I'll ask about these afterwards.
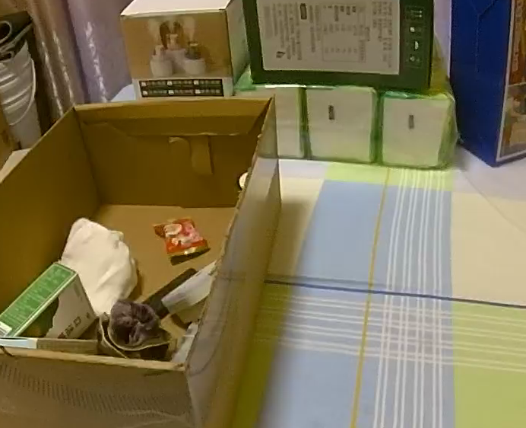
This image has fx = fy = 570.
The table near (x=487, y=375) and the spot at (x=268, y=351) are 7.1 inches apart.
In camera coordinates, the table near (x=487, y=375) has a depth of 16.3 inches.
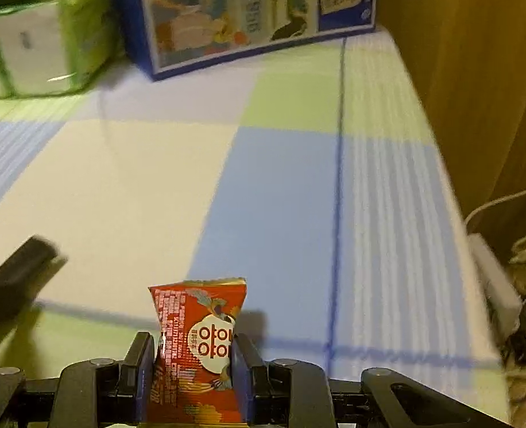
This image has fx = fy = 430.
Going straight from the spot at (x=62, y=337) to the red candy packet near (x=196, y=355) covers 3.7 inches.
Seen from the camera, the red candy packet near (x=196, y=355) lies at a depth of 5.3 inches.
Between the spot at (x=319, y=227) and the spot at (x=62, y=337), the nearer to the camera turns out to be the spot at (x=62, y=337).
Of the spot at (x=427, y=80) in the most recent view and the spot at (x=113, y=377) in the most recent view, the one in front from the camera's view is the spot at (x=113, y=377) in the most recent view.
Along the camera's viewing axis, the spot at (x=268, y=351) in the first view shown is 17.7 inches out.
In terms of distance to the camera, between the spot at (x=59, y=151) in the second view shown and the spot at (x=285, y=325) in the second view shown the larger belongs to the spot at (x=59, y=151) in the second view shown.
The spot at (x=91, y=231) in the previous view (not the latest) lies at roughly 19.8 inches from the camera.
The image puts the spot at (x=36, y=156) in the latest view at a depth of 11.5 inches.
